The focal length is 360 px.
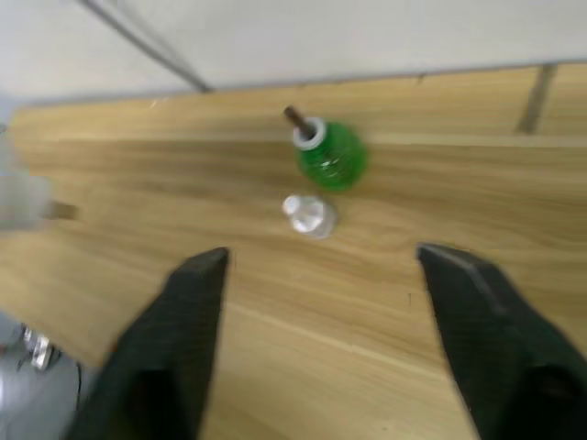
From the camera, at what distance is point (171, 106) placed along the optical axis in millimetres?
402

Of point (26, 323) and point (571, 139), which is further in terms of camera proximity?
point (26, 323)

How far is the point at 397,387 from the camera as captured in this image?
8.41 inches

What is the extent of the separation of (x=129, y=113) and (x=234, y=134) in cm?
19.1

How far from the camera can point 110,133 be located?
1.486ft

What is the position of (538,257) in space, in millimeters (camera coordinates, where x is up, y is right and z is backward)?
(-19, 134, -195)

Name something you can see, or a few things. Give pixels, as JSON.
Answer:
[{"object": "small clear cap", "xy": [309, 217]}]

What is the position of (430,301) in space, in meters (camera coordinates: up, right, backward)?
(-0.022, 0.037, -0.097)

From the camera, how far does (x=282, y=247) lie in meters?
0.276

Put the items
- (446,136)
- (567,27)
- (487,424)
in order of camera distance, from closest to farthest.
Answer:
(487,424) → (567,27) → (446,136)

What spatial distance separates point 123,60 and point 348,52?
25.5cm

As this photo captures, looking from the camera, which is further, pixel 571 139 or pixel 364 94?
pixel 364 94

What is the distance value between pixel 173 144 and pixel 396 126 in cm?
23.7

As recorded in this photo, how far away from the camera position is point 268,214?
0.955 ft

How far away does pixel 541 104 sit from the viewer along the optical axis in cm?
21.4

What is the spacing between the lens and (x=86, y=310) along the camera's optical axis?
37.3 cm

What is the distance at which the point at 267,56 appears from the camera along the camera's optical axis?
29.9cm
